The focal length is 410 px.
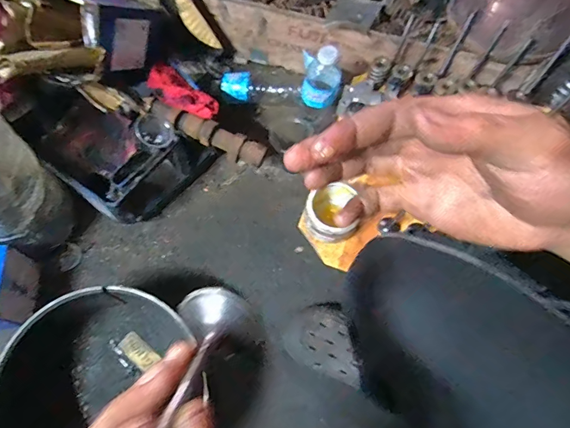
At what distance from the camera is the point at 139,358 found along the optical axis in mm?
690

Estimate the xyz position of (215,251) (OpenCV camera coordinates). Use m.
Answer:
(-0.139, 0.073, 0.773)

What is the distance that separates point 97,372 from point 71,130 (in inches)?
17.49

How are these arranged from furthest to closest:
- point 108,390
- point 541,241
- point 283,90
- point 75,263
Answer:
point 283,90 → point 75,263 → point 108,390 → point 541,241

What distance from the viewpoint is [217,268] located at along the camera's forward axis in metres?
0.765

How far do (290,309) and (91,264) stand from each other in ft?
1.291

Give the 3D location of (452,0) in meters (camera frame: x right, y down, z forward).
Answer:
(0.278, -0.363, 0.749)

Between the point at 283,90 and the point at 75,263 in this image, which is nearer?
the point at 75,263

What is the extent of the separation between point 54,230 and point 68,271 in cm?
9.2

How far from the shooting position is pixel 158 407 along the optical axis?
12.9cm

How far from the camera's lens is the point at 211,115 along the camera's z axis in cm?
72.1

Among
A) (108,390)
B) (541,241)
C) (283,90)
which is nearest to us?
(541,241)

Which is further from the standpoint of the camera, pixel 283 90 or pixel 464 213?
pixel 283 90

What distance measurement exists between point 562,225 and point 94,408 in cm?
70.6

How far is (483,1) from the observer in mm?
682

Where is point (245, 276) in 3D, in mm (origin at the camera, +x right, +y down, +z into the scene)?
(-79, 120, 761)

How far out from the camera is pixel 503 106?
0.221 meters

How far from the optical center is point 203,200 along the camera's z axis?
0.806 m

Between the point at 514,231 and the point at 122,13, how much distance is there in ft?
2.229

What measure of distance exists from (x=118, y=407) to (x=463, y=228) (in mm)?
217

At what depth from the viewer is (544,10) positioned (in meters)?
0.651

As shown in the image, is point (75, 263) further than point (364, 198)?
Yes

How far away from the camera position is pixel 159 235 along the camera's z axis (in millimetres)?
782
